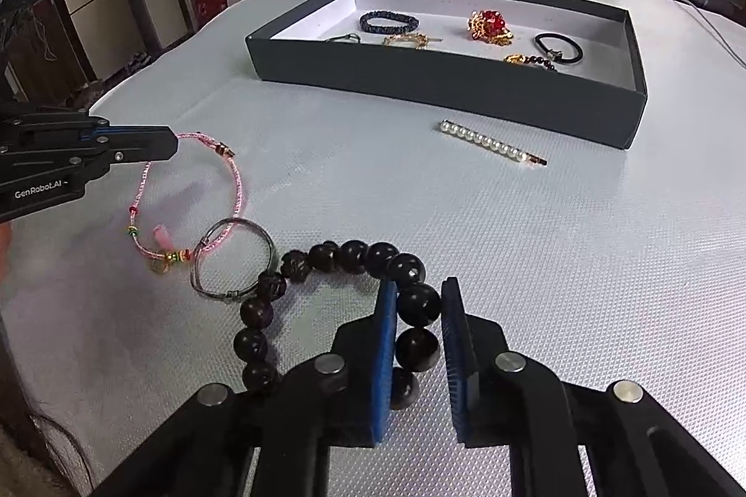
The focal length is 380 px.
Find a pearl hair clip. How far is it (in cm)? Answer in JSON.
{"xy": [449, 127], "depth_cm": 22.2}
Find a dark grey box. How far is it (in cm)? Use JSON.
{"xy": [586, 108], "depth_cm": 19.8}
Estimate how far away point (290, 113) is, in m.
0.254
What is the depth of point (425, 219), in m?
0.181
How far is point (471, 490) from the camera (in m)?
0.098
